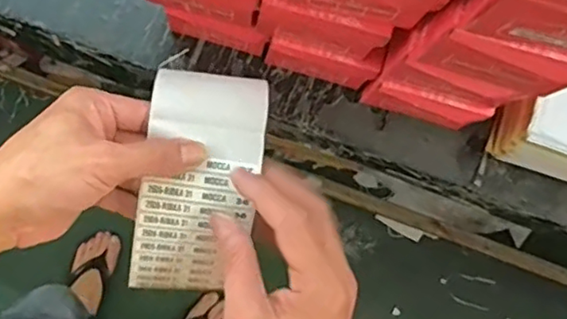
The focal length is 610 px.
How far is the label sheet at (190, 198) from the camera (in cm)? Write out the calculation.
Endpoints: (214, 74), (185, 291)
True size ≈ 14.3 cm
Apparent size = √((214 - 185)² + (291 - 74)²) = 219 px
Distance from the camera = focal length · true size / apparent size = 610 · 14.3 / 219 = 39.8 cm
